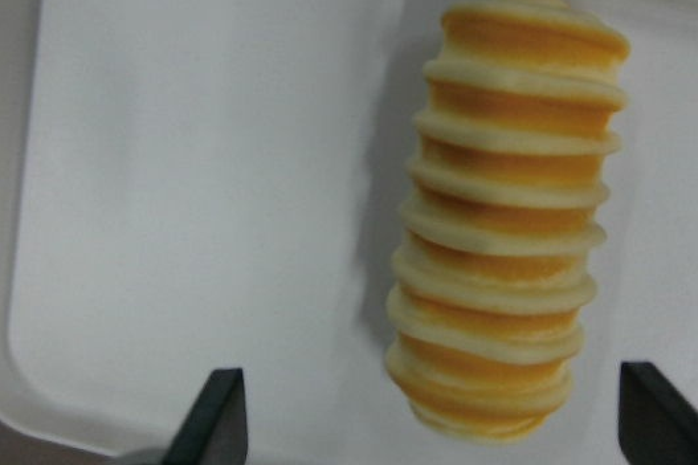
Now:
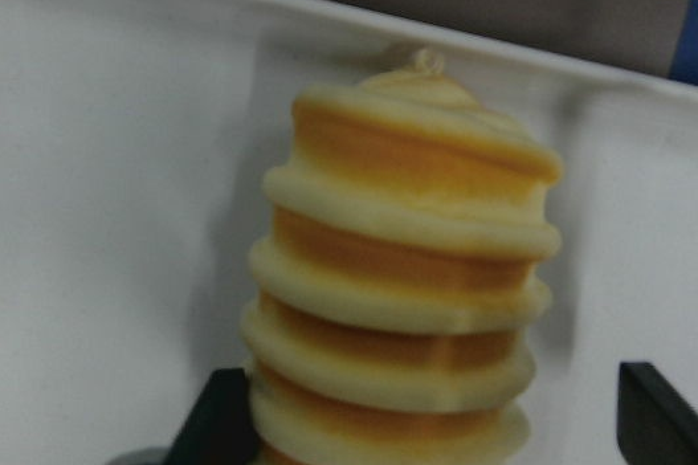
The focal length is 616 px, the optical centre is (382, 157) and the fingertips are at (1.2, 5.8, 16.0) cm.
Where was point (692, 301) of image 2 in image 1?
out of view
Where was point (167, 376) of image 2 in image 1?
[338, 222]
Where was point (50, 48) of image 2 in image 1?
out of view
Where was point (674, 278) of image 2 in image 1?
out of view
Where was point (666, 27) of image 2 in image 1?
out of view
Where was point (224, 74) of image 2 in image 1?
out of view
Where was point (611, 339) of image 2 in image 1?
[660, 183]
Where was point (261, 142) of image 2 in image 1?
[408, 48]
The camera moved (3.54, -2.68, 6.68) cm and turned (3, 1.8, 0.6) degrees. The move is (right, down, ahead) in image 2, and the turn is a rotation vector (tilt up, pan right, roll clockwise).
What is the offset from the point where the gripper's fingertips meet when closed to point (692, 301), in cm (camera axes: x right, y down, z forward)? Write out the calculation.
Match in image 1: out of view, so can't triangulate
Depth: about 15.6 cm
Right of the camera = (x - centre x) * depth / focal length = (692 - 382) * 15.6 / 616 = 7.9 cm
Down from the camera = (y - centre y) * depth / focal length = (301 - 157) * 15.6 / 616 = 3.6 cm
From the fingertips = (right, down, depth) - fingertips = (7.9, 3.6, 15.6) - (1.2, 5.8, 16.0) = (6.7, -2.2, -0.4) cm
Between the fingers? no
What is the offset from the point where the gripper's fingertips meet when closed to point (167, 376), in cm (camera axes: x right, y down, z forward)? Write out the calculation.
Match in image 1: (338, 222)
Lens distortion: small
With the camera's turn undone = (338, 222) rotated by (-3, -1.8, -0.6) degrees = (319, 256)
Parallax in x = 319 - 167 = 152 px
Pixels from centre = 319 - 382 = -63 px
Depth = (focal length * move right - pixels from centre * move ahead) / parallax = (616 * 3.54 - (-63) * 6.68) / 152 = (2180.64 - (-420.84)) / 152 = 2601.48 / 152 = 17.1 cm
Right of the camera = (x - centre x) * depth / focal length = (167 - 382) * 17.1 / 616 = -6.0 cm
Down from the camera = (y - centre y) * depth / focal length = (376 - 157) * 17.1 / 616 = 6.1 cm
From the fingertips = (right, down, depth) - fingertips = (-6.0, 6.1, 17.1) - (1.2, 5.8, 16.0) = (-7.2, 0.3, 1.1) cm
Between the fingers? no
